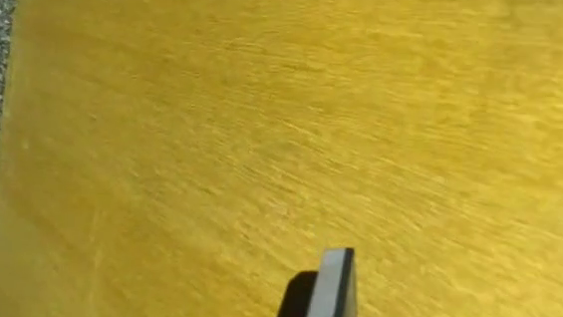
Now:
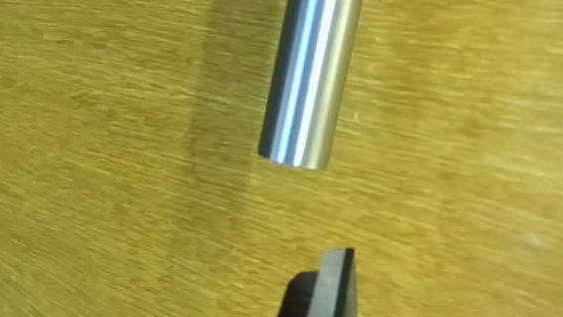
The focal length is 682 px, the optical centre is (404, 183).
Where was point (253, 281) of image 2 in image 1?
out of view
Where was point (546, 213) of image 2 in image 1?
out of view
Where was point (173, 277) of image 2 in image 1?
[488, 111]
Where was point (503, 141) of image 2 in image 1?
out of view
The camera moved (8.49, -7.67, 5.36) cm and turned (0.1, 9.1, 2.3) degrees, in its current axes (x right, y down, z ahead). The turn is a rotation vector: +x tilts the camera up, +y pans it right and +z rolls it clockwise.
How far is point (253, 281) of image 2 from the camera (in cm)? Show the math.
Match in image 1: out of view, so can't triangulate
Depth ≈ 26.3 cm
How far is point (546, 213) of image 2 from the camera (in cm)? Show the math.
Match in image 1: out of view, so can't triangulate
Depth ≈ 19.2 cm
